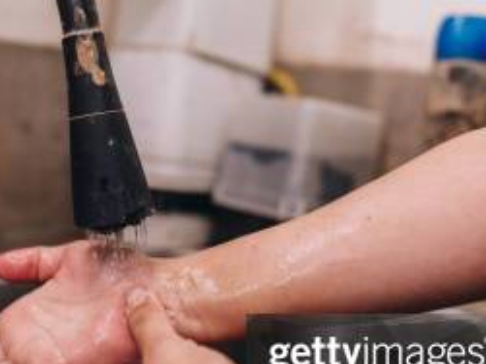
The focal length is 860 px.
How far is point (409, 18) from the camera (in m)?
0.914
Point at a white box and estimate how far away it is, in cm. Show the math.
Pixel: (295, 153)
Endpoints: (217, 175), (382, 130)
Apparent span = sqrt((382 - 217)^2 + (175 - 130)^2) = 171 px
Real span ≈ 17.5 cm
Depth = focal length * real span / apparent span = 860 * 17.5 / 171 = 88.0 cm
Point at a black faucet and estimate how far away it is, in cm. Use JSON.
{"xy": [84, 68], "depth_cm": 53.6}
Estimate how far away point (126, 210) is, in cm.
52.9
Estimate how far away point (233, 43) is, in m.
0.929
